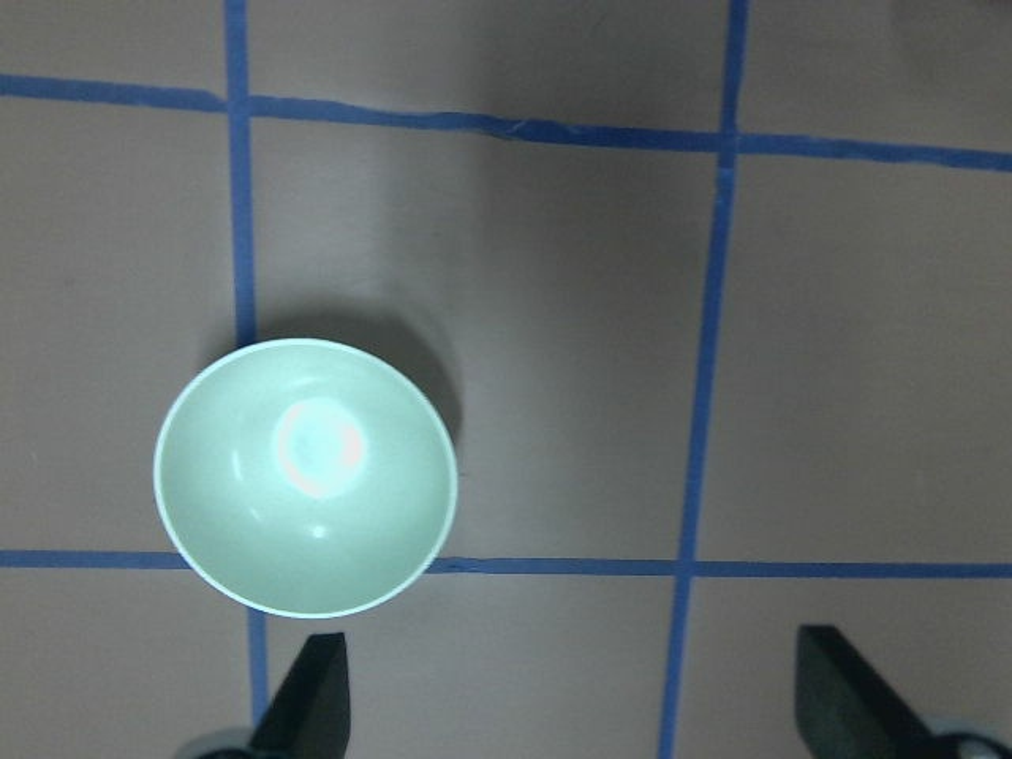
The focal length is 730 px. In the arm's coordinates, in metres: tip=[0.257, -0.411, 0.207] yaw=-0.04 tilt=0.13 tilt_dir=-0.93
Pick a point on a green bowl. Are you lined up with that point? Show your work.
Green bowl: at (307, 465)
Going straight down, the gripper lands at: (500, 412)
Gap right in the image: about -0.095 m
Gap up in the image: about -0.024 m
Image right, in the arm's axes = (cos(yaw), sin(yaw)) = (cos(-0.04), sin(-0.04)) = (0.999, -0.040)
Image up, in the arm's axes = (-sin(yaw), cos(yaw)) = (0.040, 0.999)
Move = gap right * image right + gap up * image up = -0.095 * (0.999, -0.040) + (-0.024) * (0.040, 0.999) = (-0.096, -0.020) m
Goal = tip + move = (0.257, -0.411) + (-0.096, -0.020) = (0.161, -0.431) m
Length of the move = sqrt((-0.096)^2 + (-0.020)^2) = 0.098 m
Lined up (within 0.02 m)? 0.098 >= 0.02, so no
